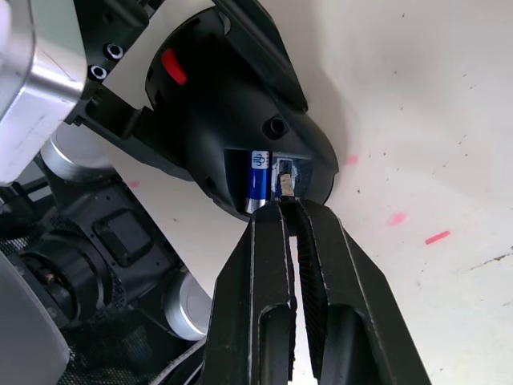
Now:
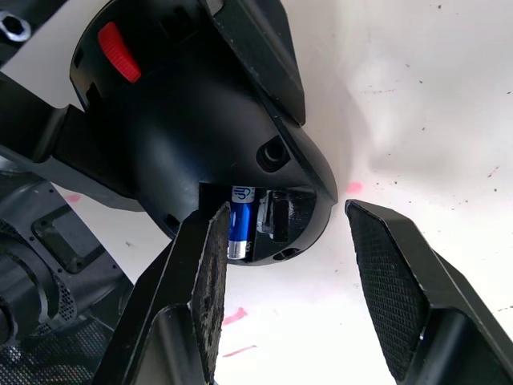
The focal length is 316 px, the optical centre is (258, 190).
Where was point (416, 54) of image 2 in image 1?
[389, 55]
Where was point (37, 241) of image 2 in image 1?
[96, 238]
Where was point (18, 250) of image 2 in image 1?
[81, 245]
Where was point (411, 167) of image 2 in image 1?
[394, 141]
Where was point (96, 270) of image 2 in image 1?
[143, 266]
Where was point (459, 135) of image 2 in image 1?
[429, 114]
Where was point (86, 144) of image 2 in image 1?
[153, 129]
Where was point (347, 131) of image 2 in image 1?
[342, 115]
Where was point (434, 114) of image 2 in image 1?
[407, 98]
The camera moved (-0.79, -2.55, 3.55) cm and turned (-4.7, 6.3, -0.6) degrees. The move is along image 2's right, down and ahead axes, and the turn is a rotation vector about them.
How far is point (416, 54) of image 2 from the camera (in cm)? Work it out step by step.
Same point in image 1: (389, 55)
Lens distortion: small
Without the rotation = (389, 55) rotated by (4.7, -6.3, 0.6) degrees = (356, 30)
Shift in x = 356 - 416 = -60 px
Pixels from centre = 356 - 258 = 98 px
Depth = (focal length · move right - pixels from centre · move ahead) / shift = (316 · (-0.79) - 98 · 3.55) / (-60) = (-249.64 - 347.9) / (-60) = -597.54 / (-60) = 10.0 cm
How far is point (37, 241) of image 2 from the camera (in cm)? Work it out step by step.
Same point in image 1: (96, 238)
Lens distortion: small
Without the rotation = (96, 238) rotated by (4.7, -6.3, 0.6) degrees = (51, 212)
Shift in y = 212 - 241 = -29 px
Pixels from centre = 212 - 190 = 22 px
Depth = (focal length · move down - pixels from centre · move ahead) / shift = (316 · (-2.55) - 22 · 3.55) / (-29) = (-805.8 - 78.1) / (-29) = -883.9 / (-29) = 30.5 cm
